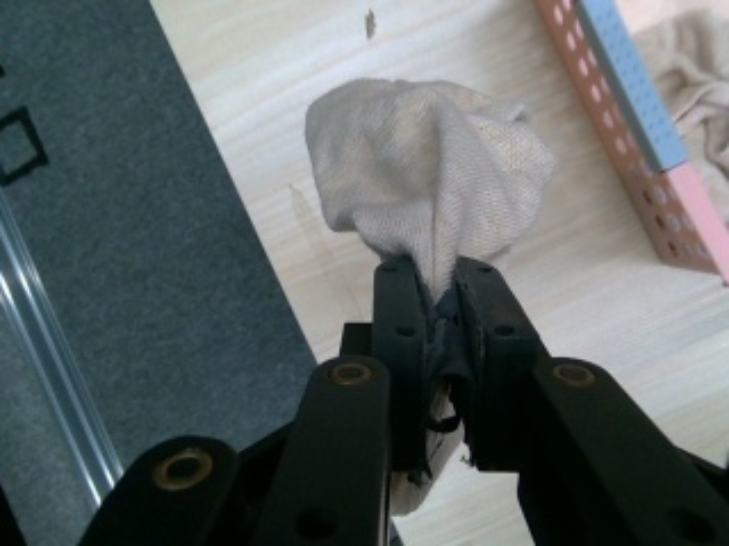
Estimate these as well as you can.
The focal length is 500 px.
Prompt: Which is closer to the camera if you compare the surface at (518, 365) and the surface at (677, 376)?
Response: the surface at (518, 365)

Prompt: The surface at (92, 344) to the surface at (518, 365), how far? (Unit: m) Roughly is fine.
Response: around 1.07 metres

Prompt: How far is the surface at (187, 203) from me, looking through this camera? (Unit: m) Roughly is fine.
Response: around 0.95 metres

